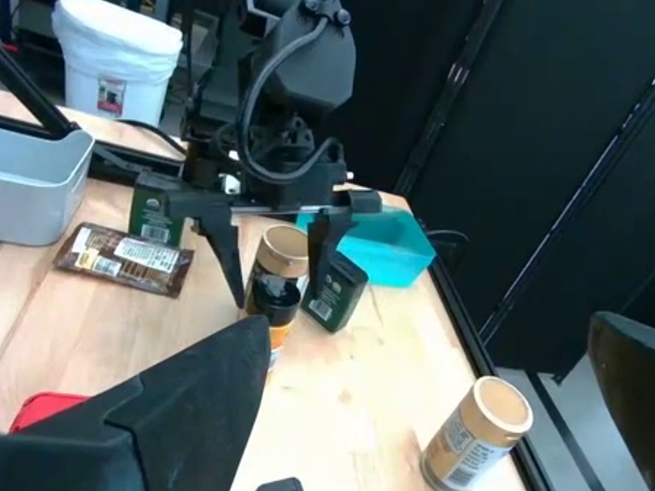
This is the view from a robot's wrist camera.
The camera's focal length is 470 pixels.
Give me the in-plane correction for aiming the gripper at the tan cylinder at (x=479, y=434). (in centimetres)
right by 7 cm, down by 23 cm
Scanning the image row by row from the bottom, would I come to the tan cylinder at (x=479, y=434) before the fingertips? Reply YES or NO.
YES
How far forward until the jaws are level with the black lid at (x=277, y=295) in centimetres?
27 cm
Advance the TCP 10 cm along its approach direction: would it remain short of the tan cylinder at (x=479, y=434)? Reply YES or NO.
YES
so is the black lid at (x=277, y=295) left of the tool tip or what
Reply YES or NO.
YES
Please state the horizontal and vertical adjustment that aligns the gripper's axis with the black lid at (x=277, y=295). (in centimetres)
left by 10 cm, down by 12 cm
